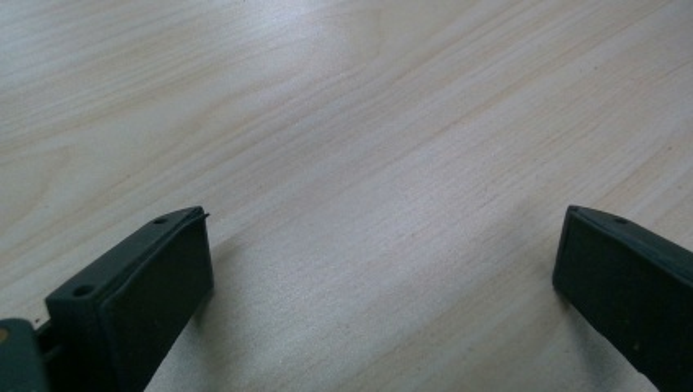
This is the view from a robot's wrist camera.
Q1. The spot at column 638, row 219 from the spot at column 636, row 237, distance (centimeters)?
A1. 5.7 centimeters

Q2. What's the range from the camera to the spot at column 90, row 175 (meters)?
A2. 0.115 meters

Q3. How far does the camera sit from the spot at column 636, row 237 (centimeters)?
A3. 6.4 centimeters

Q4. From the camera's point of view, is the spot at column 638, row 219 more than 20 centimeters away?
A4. No

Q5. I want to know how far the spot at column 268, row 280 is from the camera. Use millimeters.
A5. 100 millimeters

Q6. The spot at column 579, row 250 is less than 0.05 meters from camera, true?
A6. No

